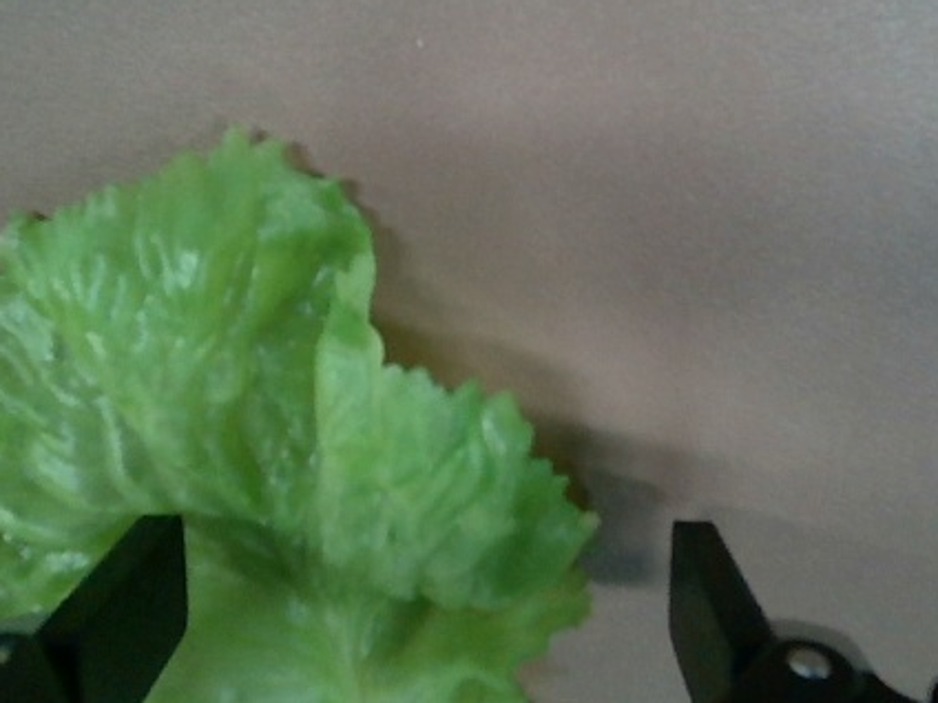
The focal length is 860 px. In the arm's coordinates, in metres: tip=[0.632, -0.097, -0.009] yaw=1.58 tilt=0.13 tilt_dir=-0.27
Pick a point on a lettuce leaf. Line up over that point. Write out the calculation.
Lettuce leaf: pixel (164, 350)
Going straight down, the gripper lands at: (435, 542)
Error right in the picture: about -0.041 m
Error up in the picture: about 0.046 m
Picture right, in the arm's axes = (cos(yaw), sin(yaw)) = (cos(1.58), sin(1.58)) = (-0.009, 1.000)
Picture up, in the arm's axes = (-sin(yaw), cos(yaw)) = (-1.000, -0.009)
Move = error right * picture right + error up * picture up = -0.041 * (-0.009, 1.000) + 0.046 * (-1.000, -0.009) = (-0.046, -0.041) m
New position = tip + move = (0.632, -0.097) + (-0.046, -0.041) = (0.586, -0.138) m
Distance to move = sqrt((-0.046)^2 + (-0.041)^2) = 0.062 m
Lined up before moving (within 0.02 m)? 0.062 >= 0.02, so no
